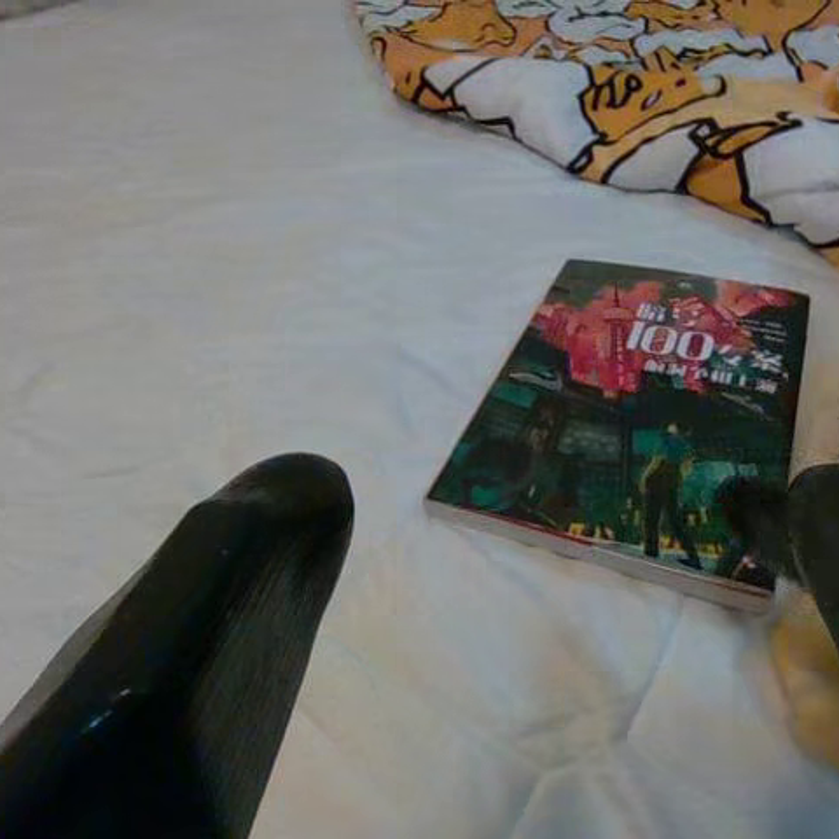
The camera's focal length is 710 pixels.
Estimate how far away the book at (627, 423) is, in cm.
32.0
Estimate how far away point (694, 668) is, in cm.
25.3
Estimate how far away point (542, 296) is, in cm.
41.0
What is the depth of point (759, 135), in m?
0.446
